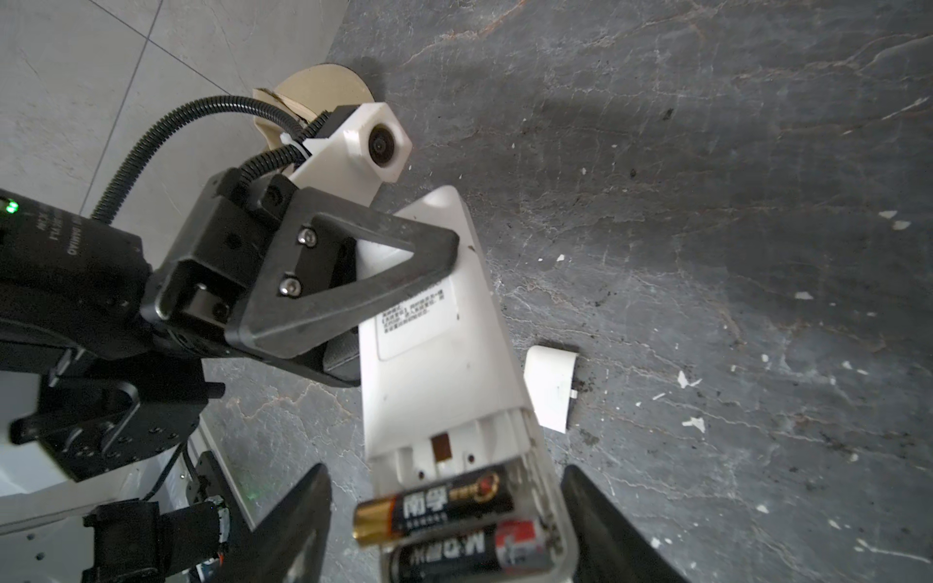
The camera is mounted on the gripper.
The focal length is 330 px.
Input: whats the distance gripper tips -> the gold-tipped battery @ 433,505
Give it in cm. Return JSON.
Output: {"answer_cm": 1.0}
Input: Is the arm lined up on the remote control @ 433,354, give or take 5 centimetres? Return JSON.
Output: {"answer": true}
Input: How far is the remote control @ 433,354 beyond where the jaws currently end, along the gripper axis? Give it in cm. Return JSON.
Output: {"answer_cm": 2.1}
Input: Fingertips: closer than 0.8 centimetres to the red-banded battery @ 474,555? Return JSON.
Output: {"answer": false}
